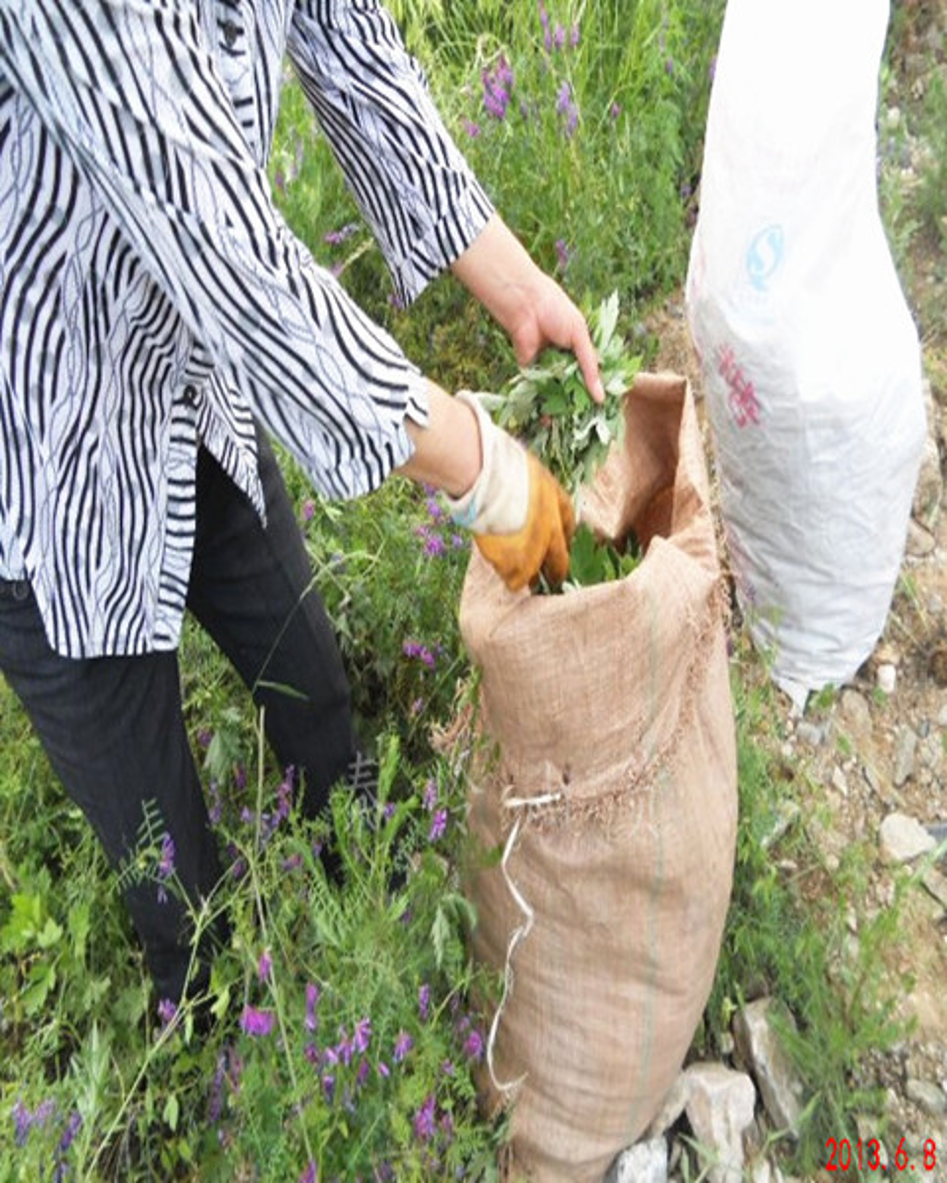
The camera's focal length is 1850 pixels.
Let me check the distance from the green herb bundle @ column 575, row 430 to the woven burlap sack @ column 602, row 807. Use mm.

They're about 386 mm apart.

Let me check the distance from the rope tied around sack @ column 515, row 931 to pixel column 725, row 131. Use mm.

They're about 928 mm apart.

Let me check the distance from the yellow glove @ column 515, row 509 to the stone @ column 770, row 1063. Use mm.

They're about 729 mm apart.

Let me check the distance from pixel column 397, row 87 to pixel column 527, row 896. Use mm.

They're about 816 mm apart.

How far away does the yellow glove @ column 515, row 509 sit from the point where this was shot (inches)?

I'd say 66.2 in.

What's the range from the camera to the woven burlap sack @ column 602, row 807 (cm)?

The woven burlap sack @ column 602, row 807 sits about 179.8 cm away.

